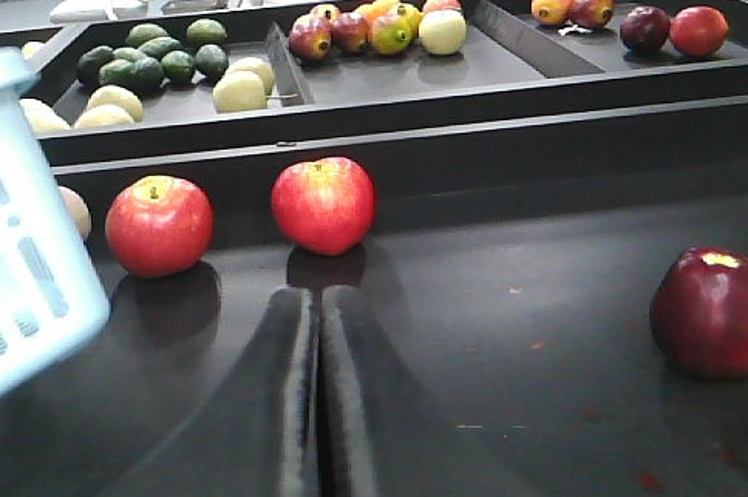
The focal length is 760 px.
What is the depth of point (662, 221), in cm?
73.8
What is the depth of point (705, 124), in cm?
82.5
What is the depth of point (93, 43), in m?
1.520
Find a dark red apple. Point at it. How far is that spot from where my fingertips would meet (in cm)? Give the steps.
Where the fingertips would meet: at (314, 345), depth: about 12.0 cm
Dark red apple: at (646, 23), depth: about 121.3 cm
Forward = object depth - fingertip depth = 121.3 - 12.0 = 109.3 cm
Right of the fingertips: about 52.5 cm
Down from the fingertips: about -23.8 cm
Straight-line distance = sqrt(forward^2 + right^2 + down^2) = sqrt(109.3^2 + 52.5^2 + (-23.8)^2) = 123.6 cm
